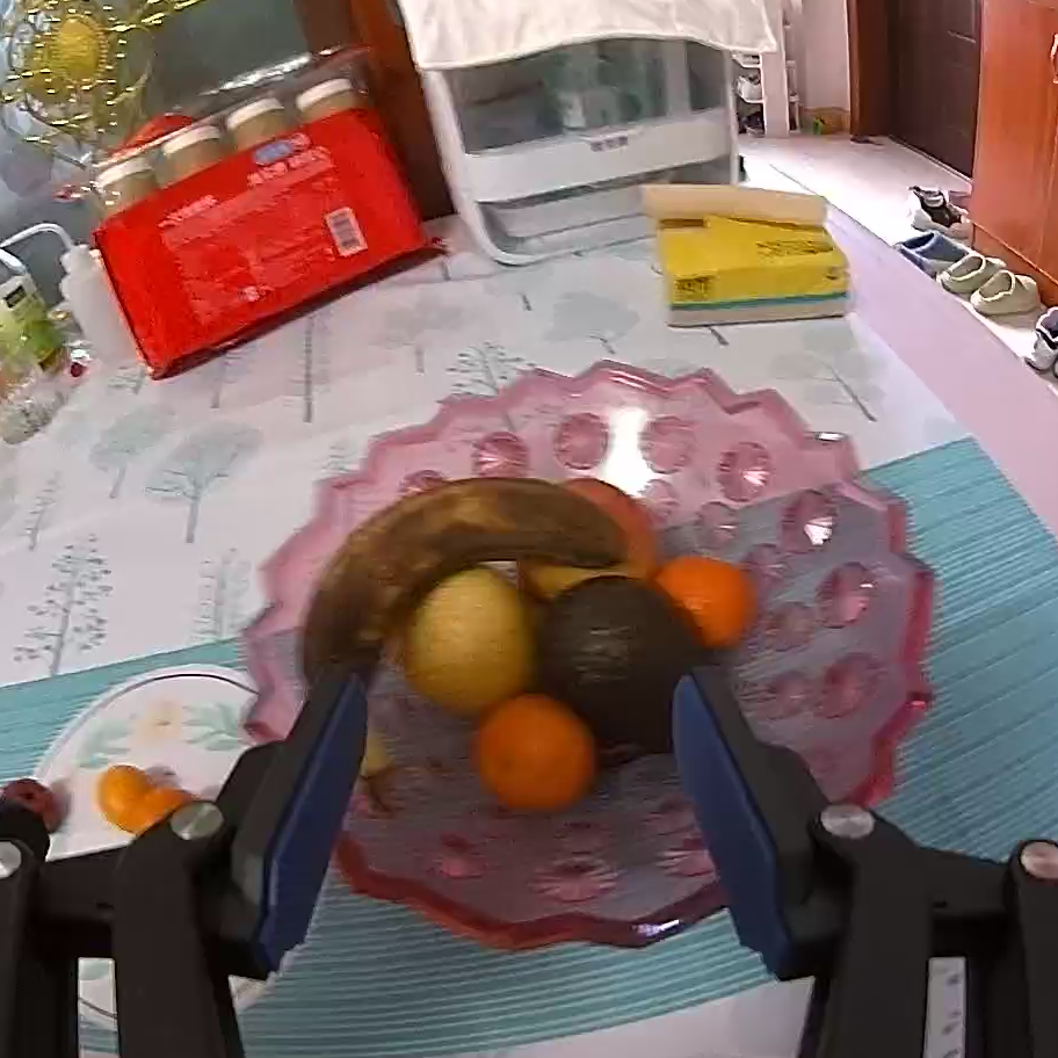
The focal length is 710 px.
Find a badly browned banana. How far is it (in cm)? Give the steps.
Position in the image: (468, 522)
Endpoints: (307, 612), (586, 500)
Apparent size = √((586 - 307)² + (612 - 500)²) = 301 px
Physical size ≈ 11.1 cm
Distance from the camera = focal length × physical size / apparent size = 710 × 11.1 / 301 = 26.2 cm
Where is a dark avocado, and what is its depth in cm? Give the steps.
Position in the image: (616, 643)
Endpoints: (591, 728), (640, 582)
Apparent size = √((640 - 591)² + (728 - 582)²) = 154 px
Physical size ≈ 5.7 cm
Distance from the camera = focal length × physical size / apparent size = 710 × 5.7 / 154 = 26.3 cm
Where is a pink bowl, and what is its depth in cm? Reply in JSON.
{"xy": [732, 476], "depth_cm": 33.4}
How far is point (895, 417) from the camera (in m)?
0.40
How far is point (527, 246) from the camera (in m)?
0.60
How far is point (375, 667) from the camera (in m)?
0.25
